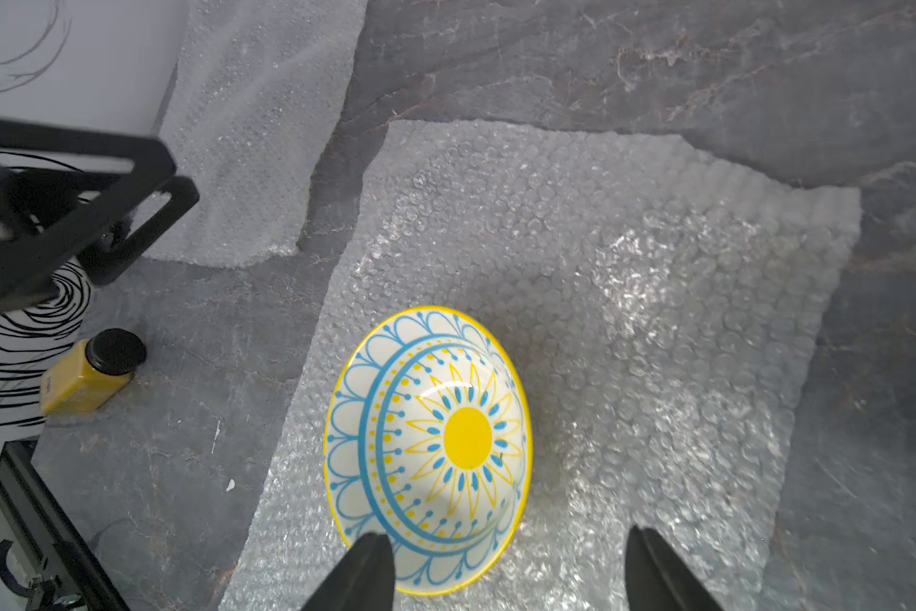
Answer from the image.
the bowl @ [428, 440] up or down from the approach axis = down
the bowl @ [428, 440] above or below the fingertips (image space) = above
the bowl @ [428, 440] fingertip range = 6.1 inches
